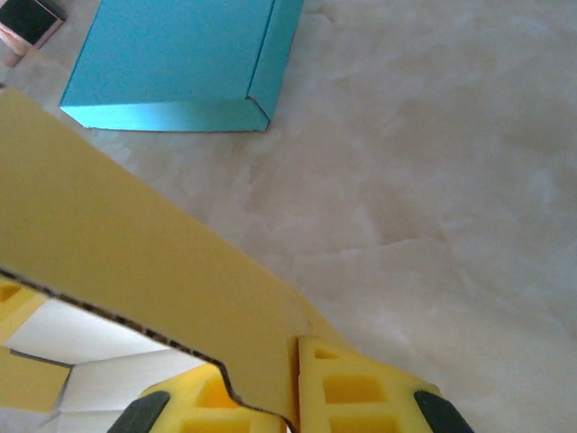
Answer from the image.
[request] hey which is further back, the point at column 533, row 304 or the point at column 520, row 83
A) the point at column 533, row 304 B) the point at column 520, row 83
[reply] B
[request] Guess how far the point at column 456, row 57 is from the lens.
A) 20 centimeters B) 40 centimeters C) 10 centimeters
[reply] A
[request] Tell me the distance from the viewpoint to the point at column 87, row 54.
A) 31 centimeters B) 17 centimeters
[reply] A
